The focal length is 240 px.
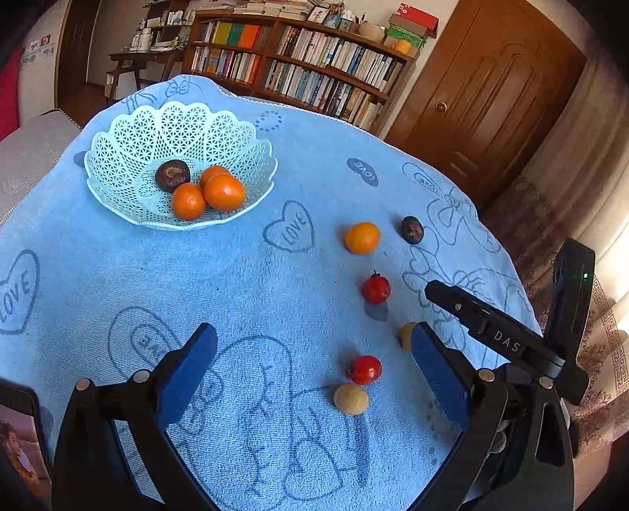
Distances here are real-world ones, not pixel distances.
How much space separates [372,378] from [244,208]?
0.18m

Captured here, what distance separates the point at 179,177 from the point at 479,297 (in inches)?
18.10

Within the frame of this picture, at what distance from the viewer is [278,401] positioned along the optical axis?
0.15 metres

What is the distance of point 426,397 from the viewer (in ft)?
0.63

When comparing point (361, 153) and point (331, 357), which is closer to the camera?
point (331, 357)

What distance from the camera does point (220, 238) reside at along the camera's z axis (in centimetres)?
22.8

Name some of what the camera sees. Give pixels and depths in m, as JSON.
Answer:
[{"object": "desk", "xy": [118, 275], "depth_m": 0.161}]

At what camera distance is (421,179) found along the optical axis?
0.52 meters

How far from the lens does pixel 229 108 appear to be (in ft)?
1.30

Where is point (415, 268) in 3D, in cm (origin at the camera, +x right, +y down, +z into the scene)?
(14.1, 1.4, 30.9)

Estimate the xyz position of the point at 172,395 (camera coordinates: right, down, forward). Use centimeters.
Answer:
(-5.0, 4.9, 6.6)

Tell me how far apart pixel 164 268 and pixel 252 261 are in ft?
0.28

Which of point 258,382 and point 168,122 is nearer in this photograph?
point 258,382

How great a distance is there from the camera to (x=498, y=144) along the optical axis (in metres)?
1.01

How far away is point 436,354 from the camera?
88 millimetres

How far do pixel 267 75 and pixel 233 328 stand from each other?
1634 mm

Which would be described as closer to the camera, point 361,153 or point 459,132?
point 361,153

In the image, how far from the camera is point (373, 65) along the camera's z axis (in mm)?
968
